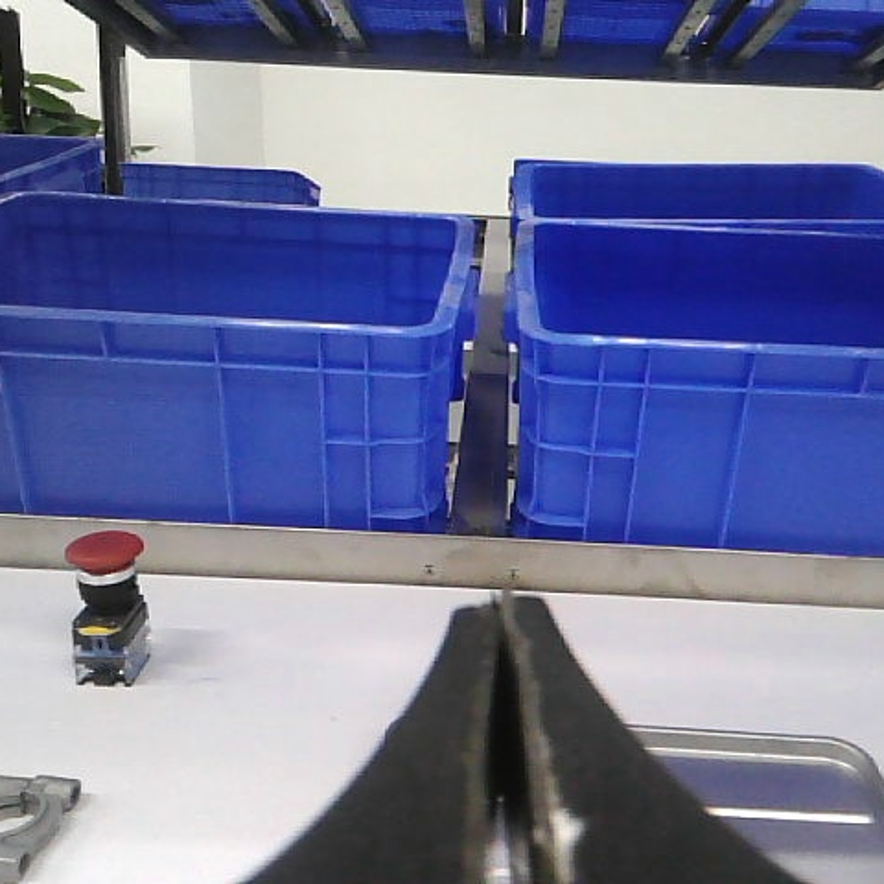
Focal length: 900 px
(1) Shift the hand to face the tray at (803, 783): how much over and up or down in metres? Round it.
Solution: Right by 0.14 m, down by 0.24 m.
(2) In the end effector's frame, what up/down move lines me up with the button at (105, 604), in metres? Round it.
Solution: Down by 0.19 m.
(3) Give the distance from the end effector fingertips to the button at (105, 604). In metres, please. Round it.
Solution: 0.41 m.
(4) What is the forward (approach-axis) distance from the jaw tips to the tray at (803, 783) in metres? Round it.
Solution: 0.25 m.
